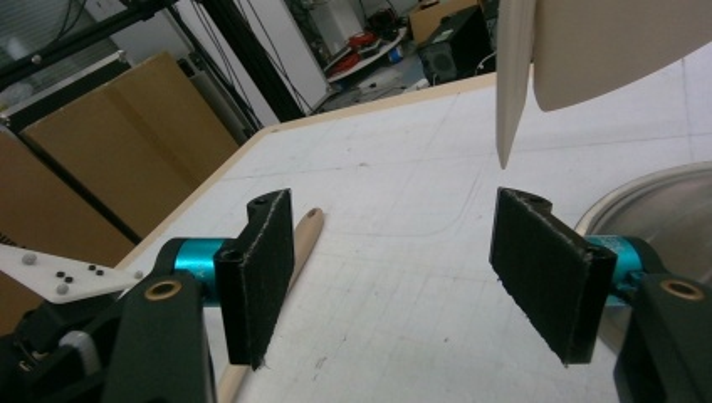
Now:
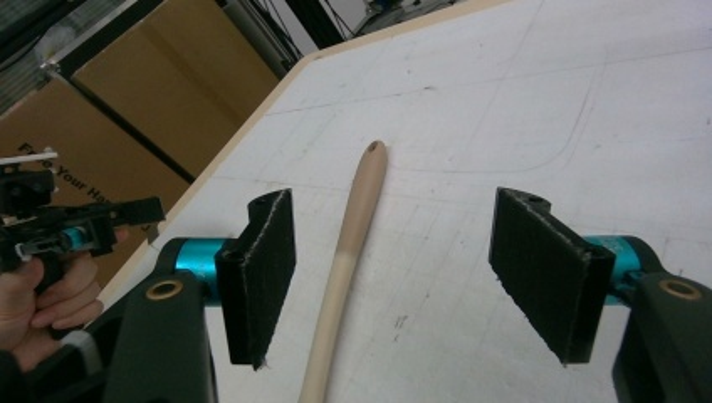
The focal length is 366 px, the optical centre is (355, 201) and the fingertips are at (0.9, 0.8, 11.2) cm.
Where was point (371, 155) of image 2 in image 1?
[310, 219]
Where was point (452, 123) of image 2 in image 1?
[378, 195]
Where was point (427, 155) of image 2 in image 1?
[356, 221]
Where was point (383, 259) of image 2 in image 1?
[311, 309]
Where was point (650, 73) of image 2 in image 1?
[518, 163]
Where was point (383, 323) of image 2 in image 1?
[306, 364]
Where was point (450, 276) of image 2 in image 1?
[364, 322]
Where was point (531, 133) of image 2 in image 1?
[435, 205]
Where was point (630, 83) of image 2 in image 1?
[505, 169]
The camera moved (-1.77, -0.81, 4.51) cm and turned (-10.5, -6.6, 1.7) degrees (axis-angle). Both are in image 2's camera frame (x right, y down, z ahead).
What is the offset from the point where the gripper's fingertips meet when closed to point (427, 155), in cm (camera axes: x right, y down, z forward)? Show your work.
In image 1: (356, 221)
Lens distortion: small
Without the rotation = (356, 221) rotated by (10.5, 6.6, -1.7) degrees = (398, 153)
Disparity in x = 398 - 427 = -29 px
Pixels from centre = 398 - 355 = 43 px
Depth = (focal length * move right - pixels from centre * move ahead) / disparity = (366 * (-1.77) - 43 * 4.51) / (-29) = (-647.82 - 193.93) / (-29) = -841.75 / (-29) = 29.0 cm
Right of the camera = (x - centre x) * depth / focal length = (427 - 355) * 29.0 / 366 = 5.7 cm
Down from the camera = (y - centre y) * depth / focal length = (155 - 201) * 29.0 / 366 = -3.6 cm
From the fingertips = (right, down, depth) - fingertips = (5.7, -3.6, 29.0) - (0.9, 0.8, 11.2) = (4.8, -4.4, 17.8) cm
Would closing now pinch that exact spot? no
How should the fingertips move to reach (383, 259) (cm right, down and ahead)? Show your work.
In image 1: (311, 309)
Lens distortion: small
Without the rotation = (311, 309) rotated by (10.5, 6.6, -1.7) degrees = (356, 239)
Disparity in x = 356 - 383 = -27 px
Pixels from centre = 356 - 355 = 1 px
Depth = (focal length * move right - pixels from centre * move ahead) / disparity = (366 * (-1.77) - 1 * 4.51) / (-27) = (-647.82 - 4.51) / (-27) = -652.33 / (-27) = 24.2 cm
Right of the camera = (x - centre x) * depth / focal length = (383 - 355) * 24.2 / 366 = 1.9 cm
Down from the camera = (y - centre y) * depth / focal length = (259 - 201) * 24.2 / 366 = 3.8 cm
From the fingertips = (right, down, depth) - fingertips = (1.9, 3.8, 24.2) - (0.9, 0.8, 11.2) = (1.0, 3.0, 13.0) cm
Would closing now pinch that exact spot? no
